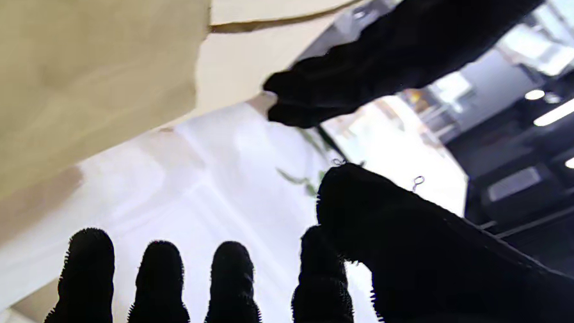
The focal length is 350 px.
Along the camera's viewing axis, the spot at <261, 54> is 685 millimeters out.
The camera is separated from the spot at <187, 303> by 501 millimeters.
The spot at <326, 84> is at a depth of 219 millimeters.
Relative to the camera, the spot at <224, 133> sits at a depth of 802 millimeters.
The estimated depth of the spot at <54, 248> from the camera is 404 millimeters.
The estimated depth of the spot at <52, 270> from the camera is 388 millimeters.
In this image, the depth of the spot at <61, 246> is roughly 410 millimeters.
